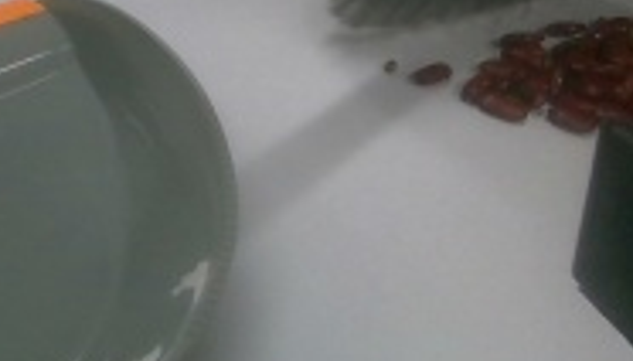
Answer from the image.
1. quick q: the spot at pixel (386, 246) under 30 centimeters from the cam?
Yes.
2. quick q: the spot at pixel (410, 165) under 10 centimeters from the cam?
No.
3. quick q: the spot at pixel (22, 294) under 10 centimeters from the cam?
No.
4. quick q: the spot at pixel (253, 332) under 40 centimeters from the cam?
Yes.
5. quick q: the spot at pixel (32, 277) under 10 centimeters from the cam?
No.
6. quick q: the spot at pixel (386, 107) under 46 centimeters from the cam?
Yes.
